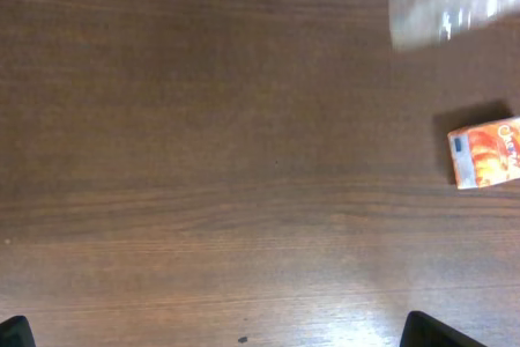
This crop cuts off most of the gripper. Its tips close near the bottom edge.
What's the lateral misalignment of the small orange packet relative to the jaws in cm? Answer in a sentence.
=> The off-center distance of the small orange packet from the gripper centerline is 23.8 centimetres to the right.
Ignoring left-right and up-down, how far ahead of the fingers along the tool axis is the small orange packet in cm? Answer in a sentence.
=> The approach depth from the fingertips to the small orange packet is about 23.6 centimetres.
